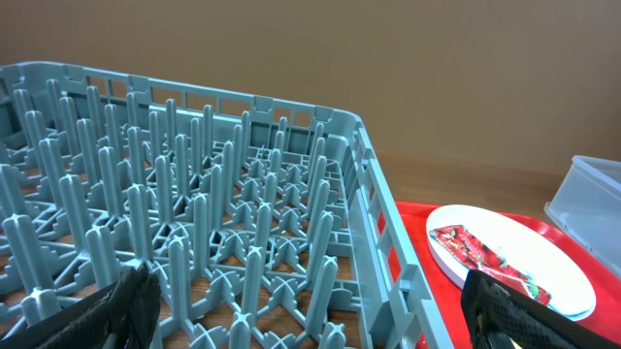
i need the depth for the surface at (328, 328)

17.5 cm.

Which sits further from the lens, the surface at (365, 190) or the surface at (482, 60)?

The surface at (482, 60).

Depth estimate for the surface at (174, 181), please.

38.6 cm.

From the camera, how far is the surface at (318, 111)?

48.9 cm.

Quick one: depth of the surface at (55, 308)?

22.3 cm.

